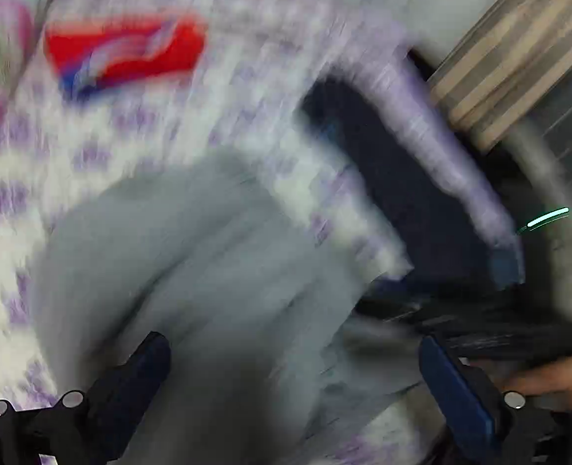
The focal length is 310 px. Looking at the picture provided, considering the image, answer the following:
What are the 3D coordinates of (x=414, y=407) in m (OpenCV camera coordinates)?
(0.145, 0.196, 0.281)

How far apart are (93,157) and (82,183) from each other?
0.122ft

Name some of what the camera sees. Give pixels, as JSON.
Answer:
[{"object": "grey pants", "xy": [197, 273]}]

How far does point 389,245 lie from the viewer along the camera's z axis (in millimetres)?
415

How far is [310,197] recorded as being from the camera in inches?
15.15

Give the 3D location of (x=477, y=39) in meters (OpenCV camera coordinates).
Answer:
(0.568, -0.595, 0.646)

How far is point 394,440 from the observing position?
247 millimetres

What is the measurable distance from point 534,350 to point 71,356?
0.973 feet

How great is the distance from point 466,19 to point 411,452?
1240 mm

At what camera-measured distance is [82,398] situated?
0.201 feet

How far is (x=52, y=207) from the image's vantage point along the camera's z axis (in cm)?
21.6

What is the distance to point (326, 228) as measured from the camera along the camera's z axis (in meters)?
0.37

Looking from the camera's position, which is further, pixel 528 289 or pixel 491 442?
pixel 528 289

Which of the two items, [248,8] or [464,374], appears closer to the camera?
[464,374]

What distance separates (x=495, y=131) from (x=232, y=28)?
76.9 cm

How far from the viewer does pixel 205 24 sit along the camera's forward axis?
487 mm

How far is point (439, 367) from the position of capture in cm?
8.9

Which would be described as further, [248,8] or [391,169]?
[248,8]
